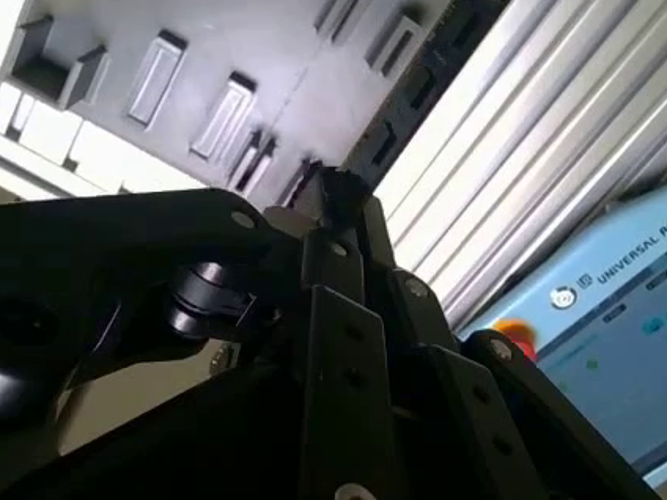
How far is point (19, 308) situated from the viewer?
7.2 centimetres

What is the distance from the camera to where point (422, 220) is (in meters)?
0.43

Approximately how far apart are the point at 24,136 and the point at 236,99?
14.4cm

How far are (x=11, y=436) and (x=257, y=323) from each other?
0.05 meters

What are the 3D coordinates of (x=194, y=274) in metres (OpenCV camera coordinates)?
(-0.023, 0.004, 0.104)

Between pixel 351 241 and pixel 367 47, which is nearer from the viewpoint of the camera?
pixel 351 241

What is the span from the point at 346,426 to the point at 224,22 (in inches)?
12.89

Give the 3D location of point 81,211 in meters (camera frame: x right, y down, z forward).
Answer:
(-0.037, -0.006, 0.091)

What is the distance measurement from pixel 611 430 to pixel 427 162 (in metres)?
0.26

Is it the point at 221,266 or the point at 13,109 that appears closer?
the point at 221,266

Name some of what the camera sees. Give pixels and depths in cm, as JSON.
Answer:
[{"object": "tray", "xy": [246, 7], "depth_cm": 35.3}, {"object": "slats", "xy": [606, 71], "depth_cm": 38.1}]

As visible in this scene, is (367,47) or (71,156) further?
(71,156)

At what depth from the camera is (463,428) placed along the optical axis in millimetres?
83

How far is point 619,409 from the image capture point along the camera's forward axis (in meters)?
0.47

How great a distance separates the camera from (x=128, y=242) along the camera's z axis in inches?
3.55

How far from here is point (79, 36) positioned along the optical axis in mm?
359

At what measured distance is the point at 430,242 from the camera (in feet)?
1.43

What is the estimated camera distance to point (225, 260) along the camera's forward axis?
10.3 cm
